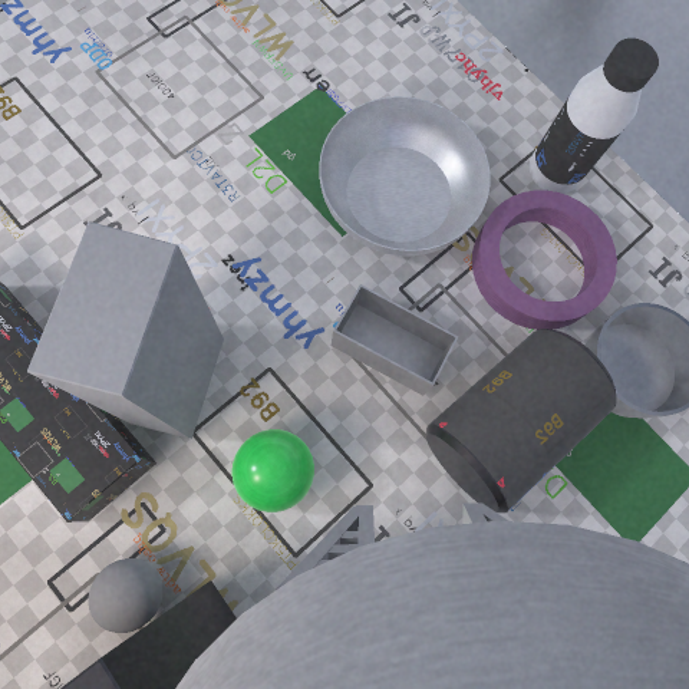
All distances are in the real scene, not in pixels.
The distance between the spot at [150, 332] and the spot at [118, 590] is 17.5 cm.
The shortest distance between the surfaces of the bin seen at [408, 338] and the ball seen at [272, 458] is 7.2 cm.
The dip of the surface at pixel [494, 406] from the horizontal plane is 32°.
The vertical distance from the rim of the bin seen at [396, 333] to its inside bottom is 3.7 cm.
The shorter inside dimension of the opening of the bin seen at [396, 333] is 3.6 cm.
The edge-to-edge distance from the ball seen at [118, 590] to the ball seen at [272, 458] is 6.7 cm.
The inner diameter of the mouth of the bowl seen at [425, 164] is 12.5 cm.
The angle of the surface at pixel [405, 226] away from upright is 90°.
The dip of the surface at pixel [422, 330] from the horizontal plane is 89°.
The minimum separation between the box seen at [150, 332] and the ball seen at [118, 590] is 8.0 cm.
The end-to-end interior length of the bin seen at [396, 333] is 7.4 cm.
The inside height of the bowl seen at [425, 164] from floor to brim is 3.4 cm.
